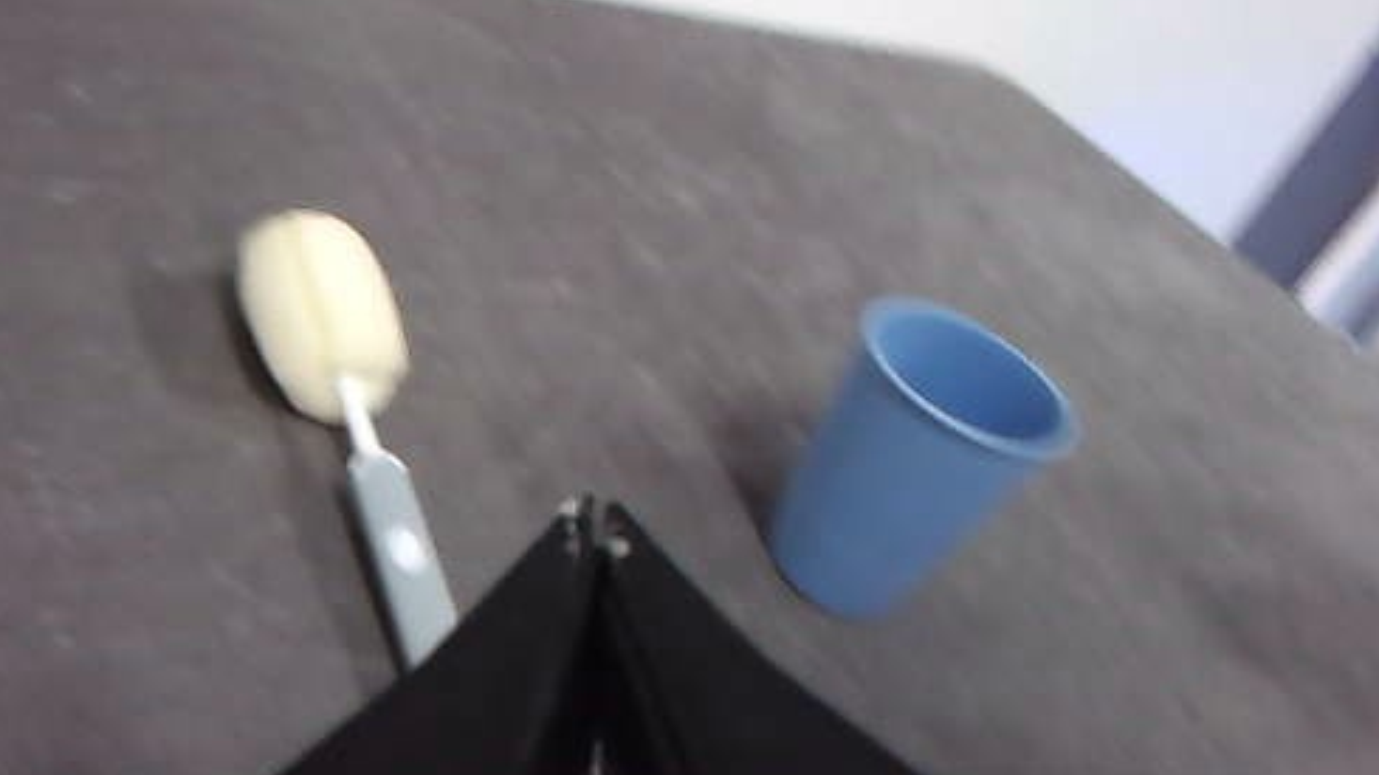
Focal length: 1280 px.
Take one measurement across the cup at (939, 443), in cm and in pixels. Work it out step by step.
Actual size: about 12.1 cm
Edge pixels: (864, 615), (989, 332)
Apparent size = sqrt((989 - 864)^2 + (615 - 332)^2) = 309 px
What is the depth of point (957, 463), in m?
0.44
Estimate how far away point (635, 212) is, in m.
0.70
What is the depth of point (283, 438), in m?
0.46
